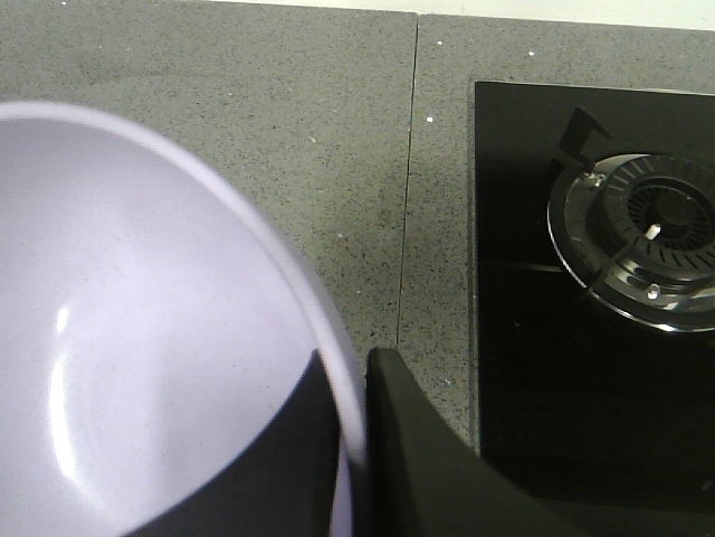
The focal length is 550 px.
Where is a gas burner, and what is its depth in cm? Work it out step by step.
Position in the image: (631, 220)
Opposite edges: (631, 154), (631, 318)
Span in the image = 318 - 154 = 164 px
True span ~ 13.7 cm
Depth = focal length * true span / span in the image = 550 * 13.7 / 164 = 45.9 cm
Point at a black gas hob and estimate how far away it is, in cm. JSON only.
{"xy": [594, 196], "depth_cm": 47.1}
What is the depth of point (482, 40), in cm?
59.5
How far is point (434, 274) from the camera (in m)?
0.449
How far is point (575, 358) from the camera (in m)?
0.406
